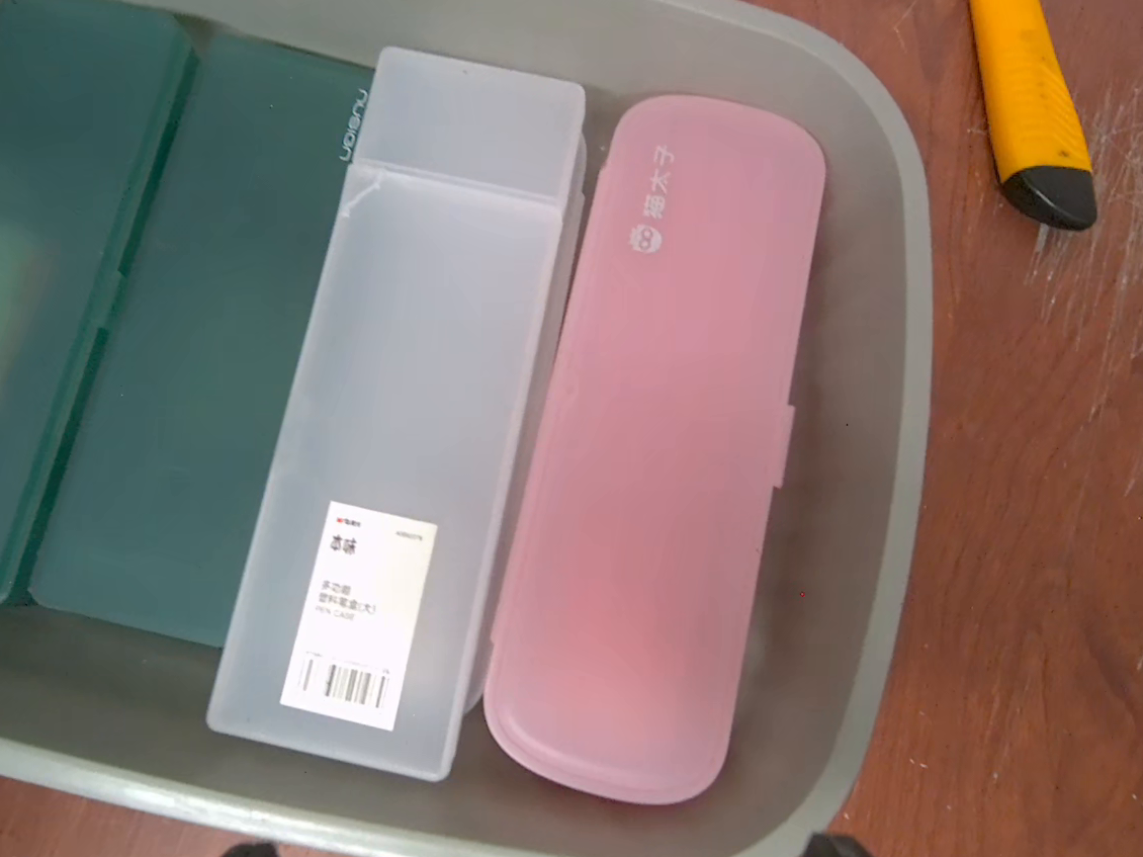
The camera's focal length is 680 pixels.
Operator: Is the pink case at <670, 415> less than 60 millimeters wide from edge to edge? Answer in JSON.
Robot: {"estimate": false}
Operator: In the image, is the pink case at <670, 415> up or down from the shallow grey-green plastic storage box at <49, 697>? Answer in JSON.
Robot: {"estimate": "up"}
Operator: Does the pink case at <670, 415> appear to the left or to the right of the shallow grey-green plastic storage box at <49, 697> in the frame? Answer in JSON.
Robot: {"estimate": "right"}
